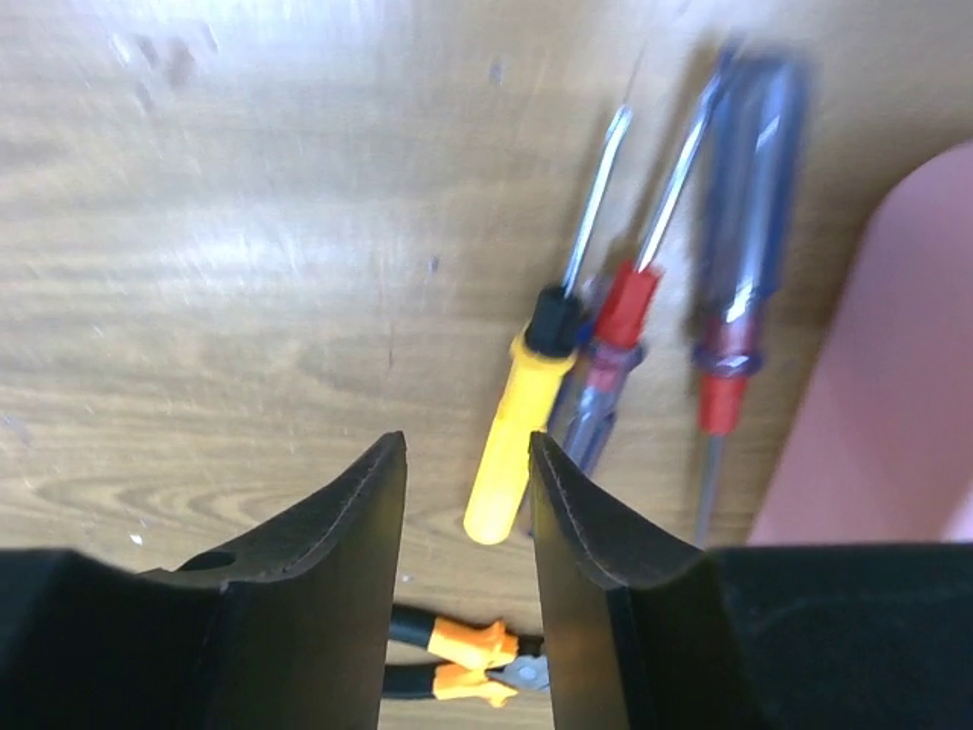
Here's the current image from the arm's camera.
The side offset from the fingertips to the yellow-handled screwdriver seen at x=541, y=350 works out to 0.8 inches to the right.
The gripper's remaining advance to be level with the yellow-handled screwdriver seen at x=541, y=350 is 1.3 inches.
